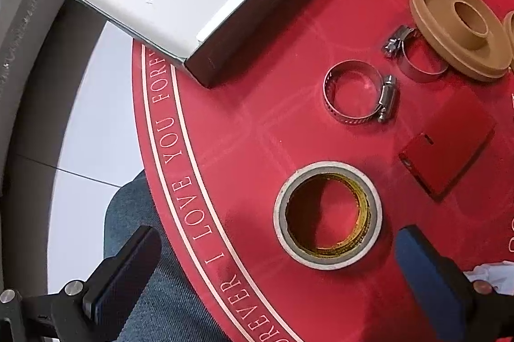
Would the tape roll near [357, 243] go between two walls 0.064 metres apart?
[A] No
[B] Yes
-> [B] Yes
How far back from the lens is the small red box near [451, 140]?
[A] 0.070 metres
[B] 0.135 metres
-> [B] 0.135 metres
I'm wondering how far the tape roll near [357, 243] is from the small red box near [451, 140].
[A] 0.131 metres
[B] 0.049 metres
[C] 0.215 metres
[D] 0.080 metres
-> [D] 0.080 metres
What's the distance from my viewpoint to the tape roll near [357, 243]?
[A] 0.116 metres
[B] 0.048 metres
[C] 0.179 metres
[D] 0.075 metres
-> [A] 0.116 metres
